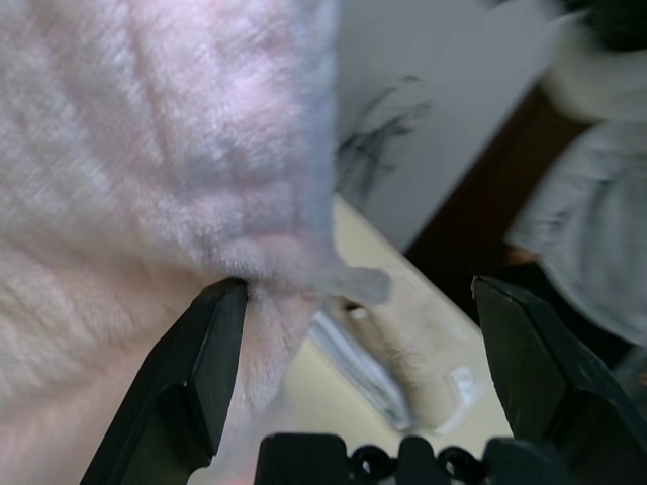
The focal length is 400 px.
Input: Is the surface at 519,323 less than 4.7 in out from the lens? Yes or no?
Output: Yes
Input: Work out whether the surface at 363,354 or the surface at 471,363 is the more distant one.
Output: The surface at 471,363
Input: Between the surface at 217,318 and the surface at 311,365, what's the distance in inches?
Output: 13.1 in
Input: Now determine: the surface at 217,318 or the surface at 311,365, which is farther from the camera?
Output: The surface at 311,365
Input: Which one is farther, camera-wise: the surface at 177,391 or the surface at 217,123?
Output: The surface at 217,123
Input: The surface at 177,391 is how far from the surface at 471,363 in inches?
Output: 22.4 in
